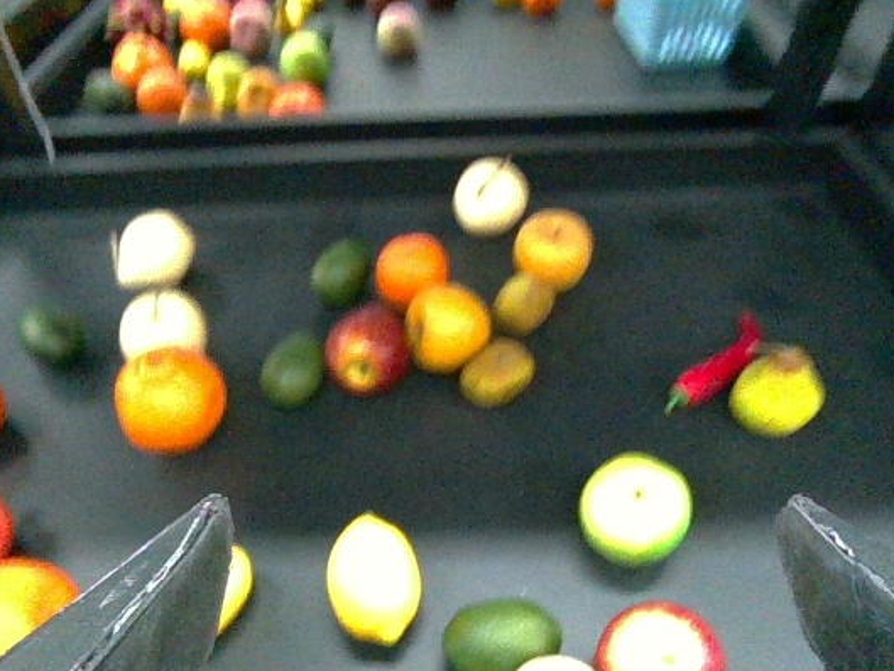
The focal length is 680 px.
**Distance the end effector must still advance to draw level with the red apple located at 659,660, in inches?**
~8.0 inches.

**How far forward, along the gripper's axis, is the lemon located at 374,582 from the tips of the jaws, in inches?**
~10.5 inches.

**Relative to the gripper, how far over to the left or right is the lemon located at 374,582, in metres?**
0.059 metres left.

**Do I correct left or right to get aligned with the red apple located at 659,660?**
Right.

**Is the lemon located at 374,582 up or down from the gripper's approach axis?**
Down.

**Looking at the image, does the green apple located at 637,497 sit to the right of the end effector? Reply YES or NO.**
YES.

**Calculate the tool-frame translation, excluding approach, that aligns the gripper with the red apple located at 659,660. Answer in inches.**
5.1 inches right, 12.0 inches down.

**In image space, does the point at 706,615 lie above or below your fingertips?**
Below.

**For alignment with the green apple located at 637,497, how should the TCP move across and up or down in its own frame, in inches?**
5.4 inches right, 10.6 inches down.

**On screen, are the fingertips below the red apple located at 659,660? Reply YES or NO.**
NO.

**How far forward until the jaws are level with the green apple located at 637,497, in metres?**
~0.320 metres.

